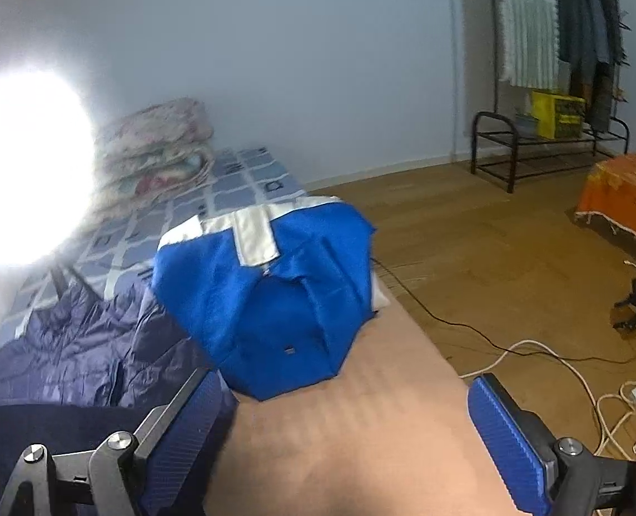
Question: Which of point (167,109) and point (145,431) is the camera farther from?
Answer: Point (167,109) is farther.

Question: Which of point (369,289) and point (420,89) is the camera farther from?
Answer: Point (420,89) is farther.

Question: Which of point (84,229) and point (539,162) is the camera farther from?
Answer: Point (539,162) is farther.

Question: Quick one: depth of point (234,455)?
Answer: Roughly 327 millimetres.

